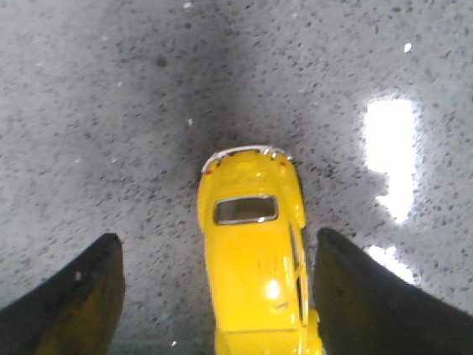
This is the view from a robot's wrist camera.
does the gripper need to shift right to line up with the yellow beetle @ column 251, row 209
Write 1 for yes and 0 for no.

1

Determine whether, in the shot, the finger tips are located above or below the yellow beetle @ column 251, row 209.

In the shot, the finger tips are below the yellow beetle @ column 251, row 209.

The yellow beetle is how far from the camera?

16.2 cm, roughly.

